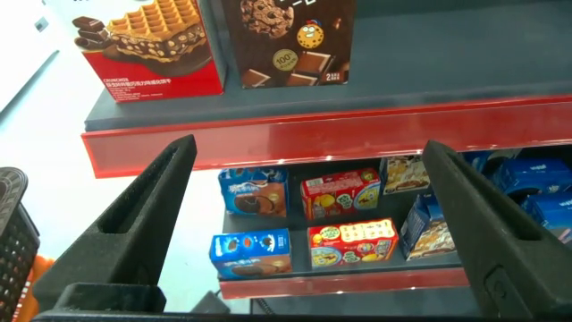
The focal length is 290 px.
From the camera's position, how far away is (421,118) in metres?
0.221

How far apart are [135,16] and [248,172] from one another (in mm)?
357

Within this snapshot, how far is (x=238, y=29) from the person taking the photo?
0.200 meters

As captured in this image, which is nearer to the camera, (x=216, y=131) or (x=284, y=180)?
(x=216, y=131)

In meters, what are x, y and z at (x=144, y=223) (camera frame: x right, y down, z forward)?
(-0.040, 0.017, 0.083)

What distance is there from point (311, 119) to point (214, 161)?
0.084m

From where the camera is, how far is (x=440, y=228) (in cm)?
44.2

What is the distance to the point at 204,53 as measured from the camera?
0.211 meters

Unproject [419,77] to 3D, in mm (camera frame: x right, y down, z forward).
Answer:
(108, -71, 235)

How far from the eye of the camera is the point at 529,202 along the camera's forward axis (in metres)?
0.484

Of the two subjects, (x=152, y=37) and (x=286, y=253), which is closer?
(x=152, y=37)

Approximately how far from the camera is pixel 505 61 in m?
0.241

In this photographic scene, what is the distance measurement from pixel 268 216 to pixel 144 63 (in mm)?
416

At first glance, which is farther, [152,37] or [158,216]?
[152,37]

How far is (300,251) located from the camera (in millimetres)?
526

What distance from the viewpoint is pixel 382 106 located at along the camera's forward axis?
223 mm

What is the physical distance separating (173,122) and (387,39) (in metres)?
0.205

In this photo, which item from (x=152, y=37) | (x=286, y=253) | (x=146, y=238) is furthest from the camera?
(x=286, y=253)

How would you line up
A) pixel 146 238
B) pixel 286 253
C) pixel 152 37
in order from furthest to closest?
pixel 286 253
pixel 152 37
pixel 146 238

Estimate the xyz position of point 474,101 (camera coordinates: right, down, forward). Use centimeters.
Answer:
(14.3, -4.8, 22.1)

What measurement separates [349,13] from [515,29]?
0.617 ft

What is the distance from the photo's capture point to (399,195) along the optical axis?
0.592 metres

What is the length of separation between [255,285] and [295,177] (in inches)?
8.45
